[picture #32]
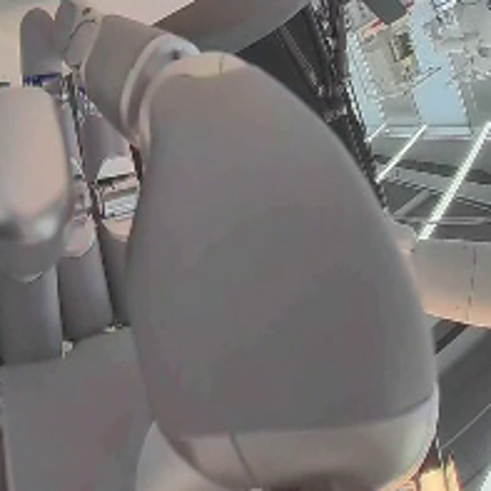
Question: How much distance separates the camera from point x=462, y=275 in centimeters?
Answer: 43.4cm.

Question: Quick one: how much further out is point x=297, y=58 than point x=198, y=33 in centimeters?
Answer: 32.3cm.

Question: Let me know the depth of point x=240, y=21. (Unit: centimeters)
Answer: 39.7cm.

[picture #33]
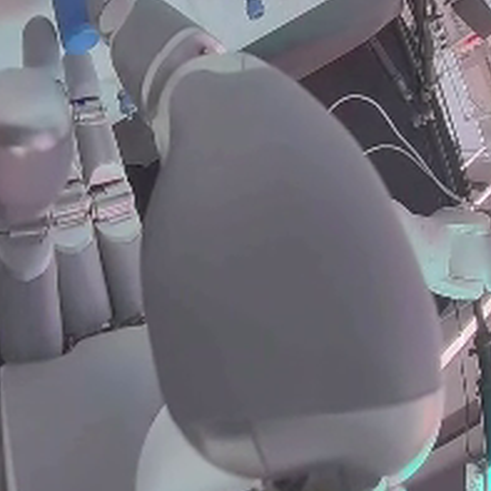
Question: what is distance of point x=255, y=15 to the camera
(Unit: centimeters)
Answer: 21.1cm.

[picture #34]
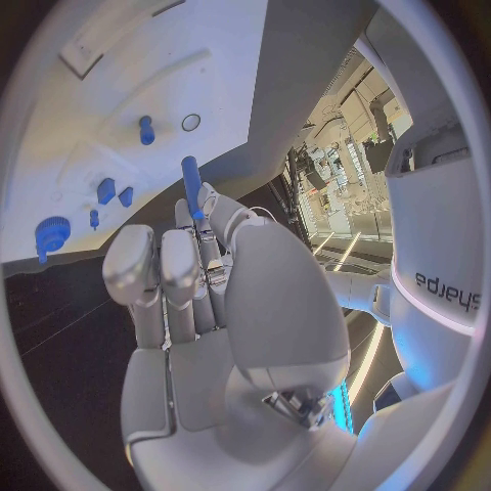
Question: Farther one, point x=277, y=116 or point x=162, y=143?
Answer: Point x=277, y=116.

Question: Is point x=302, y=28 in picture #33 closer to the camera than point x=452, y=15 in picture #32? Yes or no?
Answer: Yes.

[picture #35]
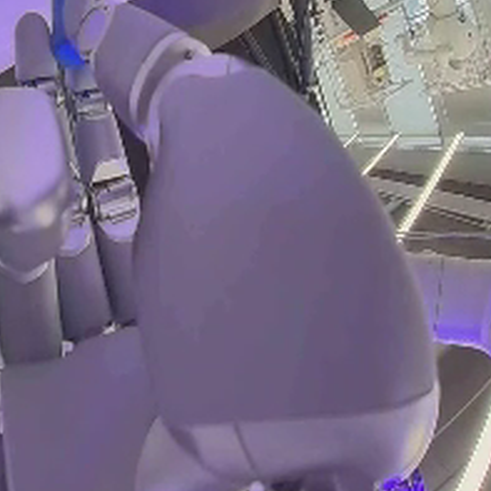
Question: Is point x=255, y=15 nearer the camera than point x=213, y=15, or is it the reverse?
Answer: Point x=213, y=15.

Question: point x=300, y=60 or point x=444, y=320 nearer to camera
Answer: Point x=444, y=320.

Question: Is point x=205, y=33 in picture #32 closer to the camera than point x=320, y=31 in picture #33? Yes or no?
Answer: Yes.

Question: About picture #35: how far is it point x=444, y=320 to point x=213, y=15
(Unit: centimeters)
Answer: 43.8cm.

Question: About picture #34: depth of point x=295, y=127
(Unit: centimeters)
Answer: 25.3cm.

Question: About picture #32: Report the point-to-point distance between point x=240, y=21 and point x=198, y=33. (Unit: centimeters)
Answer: 8.7cm.

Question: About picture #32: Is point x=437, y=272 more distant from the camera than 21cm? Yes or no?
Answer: Yes.

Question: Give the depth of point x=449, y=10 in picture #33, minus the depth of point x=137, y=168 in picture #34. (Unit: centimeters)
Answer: 222.6cm.

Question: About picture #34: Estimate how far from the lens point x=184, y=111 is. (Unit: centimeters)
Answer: 10.8cm.

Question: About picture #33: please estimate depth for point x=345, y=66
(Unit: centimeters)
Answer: 71.7cm.

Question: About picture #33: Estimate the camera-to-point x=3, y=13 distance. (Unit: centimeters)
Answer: 11.5cm.

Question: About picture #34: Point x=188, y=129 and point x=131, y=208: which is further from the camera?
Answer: Point x=131, y=208.

